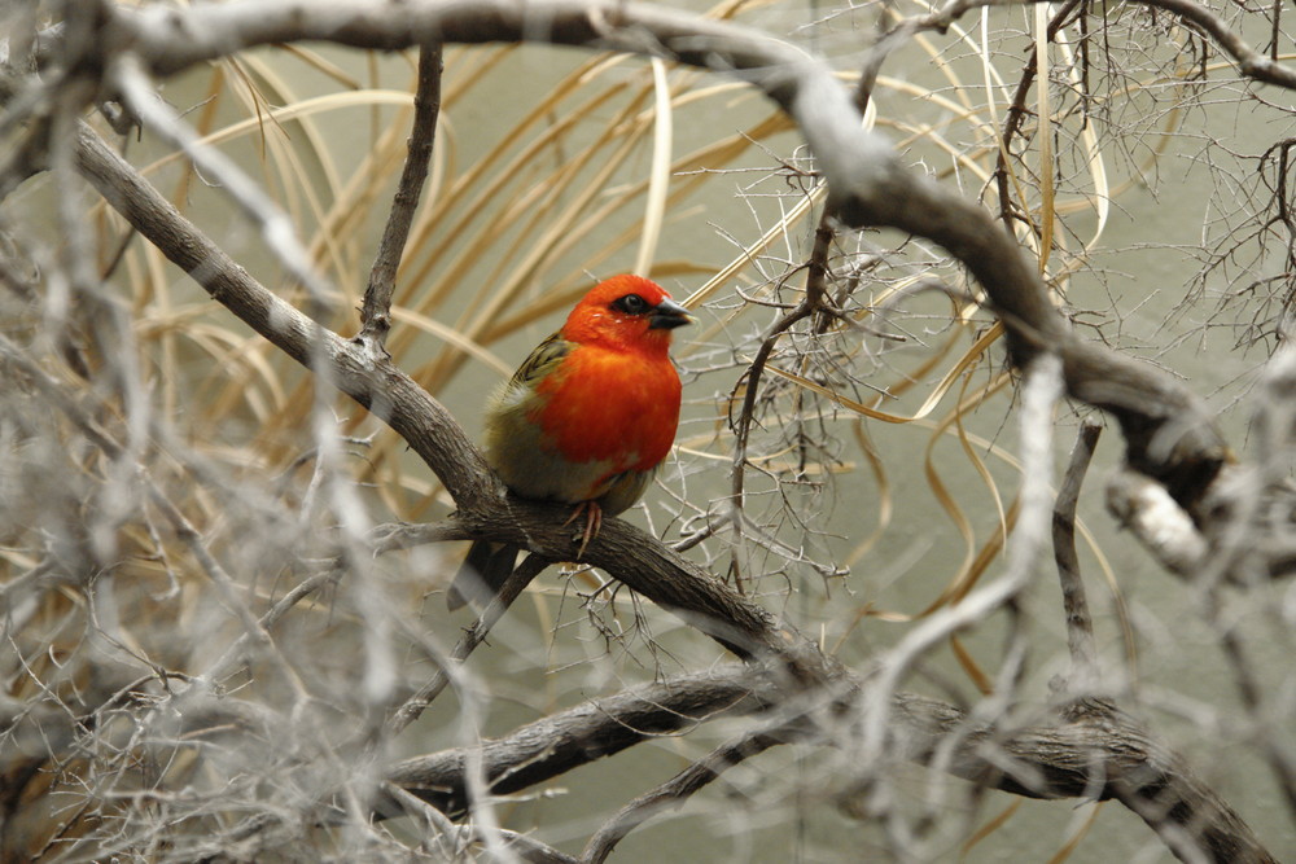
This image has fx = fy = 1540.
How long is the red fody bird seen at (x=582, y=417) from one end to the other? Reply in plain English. 5.0 in, roughly.
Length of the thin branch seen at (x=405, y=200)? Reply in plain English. 3.5 in end to end.
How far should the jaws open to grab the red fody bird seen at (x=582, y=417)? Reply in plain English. About 2.3 in, judging by the image.
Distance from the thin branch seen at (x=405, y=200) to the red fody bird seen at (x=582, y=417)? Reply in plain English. 4.1 in or so.
